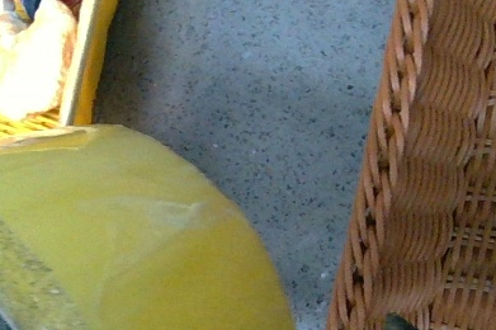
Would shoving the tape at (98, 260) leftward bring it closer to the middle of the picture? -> no
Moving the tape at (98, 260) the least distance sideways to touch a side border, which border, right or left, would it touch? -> left
